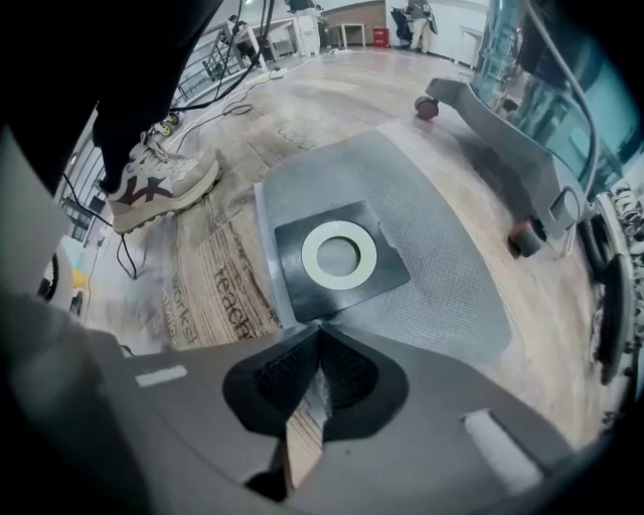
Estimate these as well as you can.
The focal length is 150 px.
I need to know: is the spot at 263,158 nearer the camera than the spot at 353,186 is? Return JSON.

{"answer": false}

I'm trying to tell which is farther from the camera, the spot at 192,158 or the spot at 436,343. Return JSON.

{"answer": "spot at 192,158"}

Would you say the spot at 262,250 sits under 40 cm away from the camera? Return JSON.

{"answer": true}

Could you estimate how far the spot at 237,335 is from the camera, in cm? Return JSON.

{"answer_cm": 14.6}

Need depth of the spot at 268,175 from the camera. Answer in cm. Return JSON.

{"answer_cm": 21.3}

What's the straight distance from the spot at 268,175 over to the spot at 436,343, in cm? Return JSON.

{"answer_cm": 30.0}

